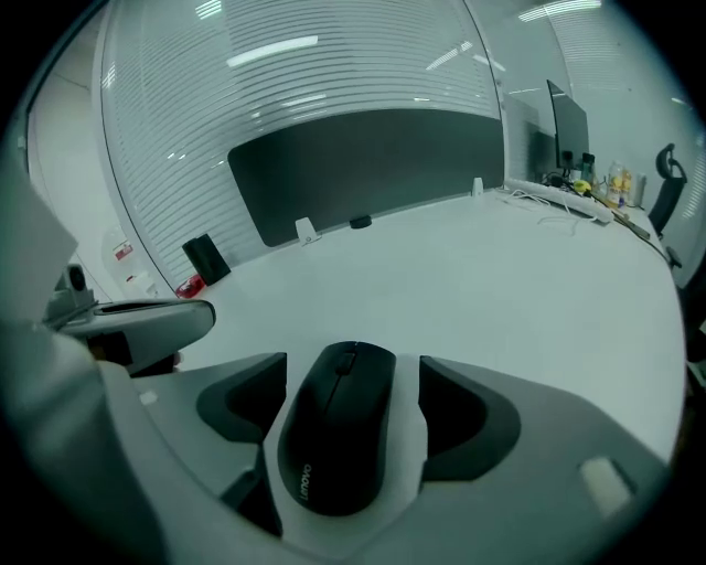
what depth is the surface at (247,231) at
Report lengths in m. Close to 0.376 metres.
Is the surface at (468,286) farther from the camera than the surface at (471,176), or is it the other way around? It's the surface at (471,176).
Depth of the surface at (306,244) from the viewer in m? Approximately 0.379 metres.
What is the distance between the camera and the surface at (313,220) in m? Maybe 0.371 metres.
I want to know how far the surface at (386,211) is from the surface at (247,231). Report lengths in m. Roughly 0.357 metres in a straight line.
